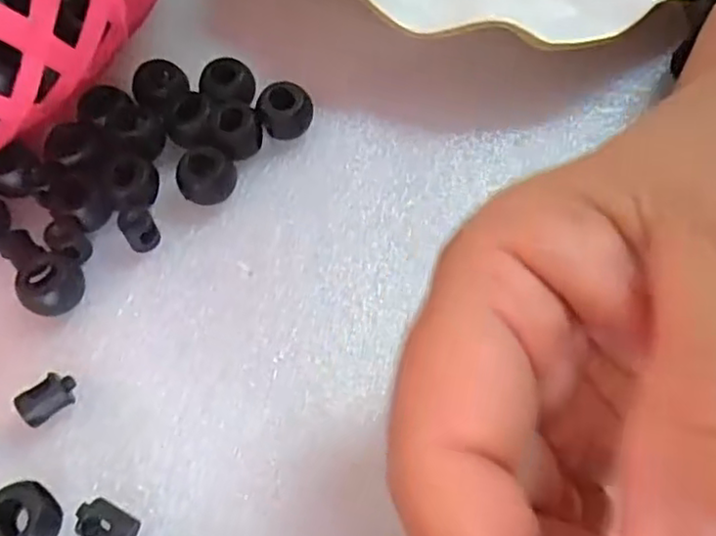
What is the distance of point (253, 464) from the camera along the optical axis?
0.572 ft

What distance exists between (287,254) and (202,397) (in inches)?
1.90

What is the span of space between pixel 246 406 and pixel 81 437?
0.045m

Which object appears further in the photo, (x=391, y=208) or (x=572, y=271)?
(x=391, y=208)

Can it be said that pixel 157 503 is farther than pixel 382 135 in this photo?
No

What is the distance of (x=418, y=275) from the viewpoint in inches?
7.78

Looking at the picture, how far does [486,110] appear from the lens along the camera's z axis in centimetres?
22.6

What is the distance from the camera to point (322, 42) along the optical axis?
0.224 metres

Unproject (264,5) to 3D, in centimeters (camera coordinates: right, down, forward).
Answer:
(-3.2, -8.9, 22.8)

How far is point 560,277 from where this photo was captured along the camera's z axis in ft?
0.352

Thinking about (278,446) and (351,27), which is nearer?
(278,446)

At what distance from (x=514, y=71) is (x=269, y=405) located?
128mm

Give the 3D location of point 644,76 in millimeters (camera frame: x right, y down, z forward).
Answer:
(98, -65, 230)

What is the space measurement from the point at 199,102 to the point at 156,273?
0.056 metres

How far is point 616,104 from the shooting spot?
223mm

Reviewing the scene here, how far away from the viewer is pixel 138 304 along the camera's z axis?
198mm

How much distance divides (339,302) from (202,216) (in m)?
0.052

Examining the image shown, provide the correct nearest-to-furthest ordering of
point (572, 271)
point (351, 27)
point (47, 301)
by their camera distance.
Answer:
point (572, 271) → point (47, 301) → point (351, 27)

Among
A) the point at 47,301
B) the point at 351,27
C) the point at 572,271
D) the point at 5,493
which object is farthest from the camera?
the point at 351,27

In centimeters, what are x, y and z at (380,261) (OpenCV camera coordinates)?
(0.7, -0.2, 20.0)

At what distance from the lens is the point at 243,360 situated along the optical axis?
0.618 ft

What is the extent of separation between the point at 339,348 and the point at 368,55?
0.320ft

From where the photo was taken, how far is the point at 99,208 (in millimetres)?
201
